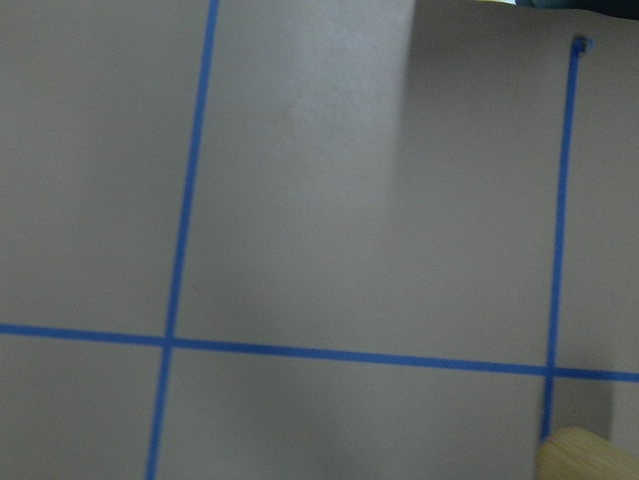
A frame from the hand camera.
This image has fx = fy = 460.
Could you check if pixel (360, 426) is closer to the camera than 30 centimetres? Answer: No
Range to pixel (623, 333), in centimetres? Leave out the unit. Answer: 49.3
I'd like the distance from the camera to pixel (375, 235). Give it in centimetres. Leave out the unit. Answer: 48.6
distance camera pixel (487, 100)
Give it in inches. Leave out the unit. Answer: 19.7
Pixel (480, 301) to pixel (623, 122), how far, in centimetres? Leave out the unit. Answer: 25.6
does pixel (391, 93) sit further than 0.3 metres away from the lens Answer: Yes
